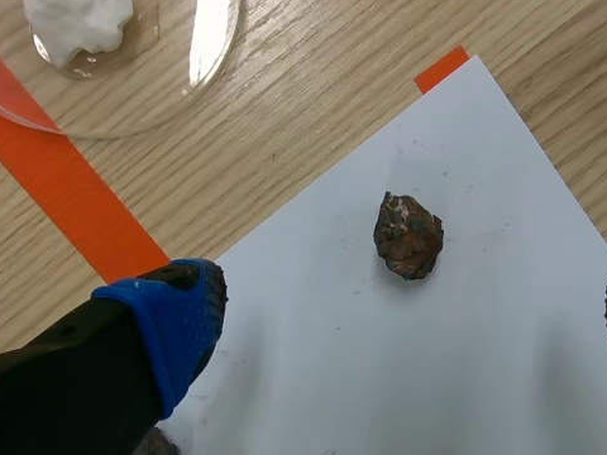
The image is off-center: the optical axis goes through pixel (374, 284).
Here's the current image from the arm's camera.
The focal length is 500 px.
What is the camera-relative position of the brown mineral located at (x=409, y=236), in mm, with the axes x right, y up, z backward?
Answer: (10, 13, -141)
